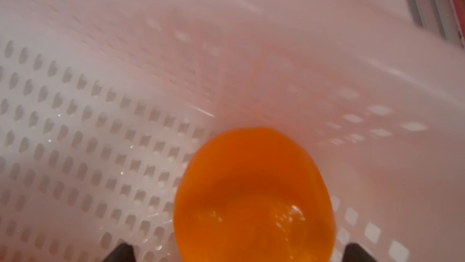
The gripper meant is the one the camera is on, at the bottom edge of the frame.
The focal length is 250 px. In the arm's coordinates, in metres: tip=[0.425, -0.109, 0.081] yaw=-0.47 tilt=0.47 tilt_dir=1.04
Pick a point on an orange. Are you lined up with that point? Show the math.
Orange: at (254, 218)
Where the gripper would land: (238, 248)
Error right in the picture ≈ 0.007 m
Error up in the picture ≈ 0.011 m
Picture right, in the arm's axes = (cos(yaw), sin(yaw)) = (cos(-0.47), sin(-0.47)) = (0.892, -0.453)
Picture up, in the arm's axes = (-sin(yaw), cos(yaw)) = (0.453, 0.892)
Move = error right × picture right + error up × picture up = 0.007 × (0.892, -0.453) + 0.011 × (0.453, 0.892) = (0.011, 0.007) m
Target = tip + move = (0.425, -0.109) + (0.011, 0.007) = (0.436, -0.102) m
Length of the move = √(0.011² + 0.007²) = 0.013 m
Lined up (within 0.02 m)? 0.013 < 0.02, so yes
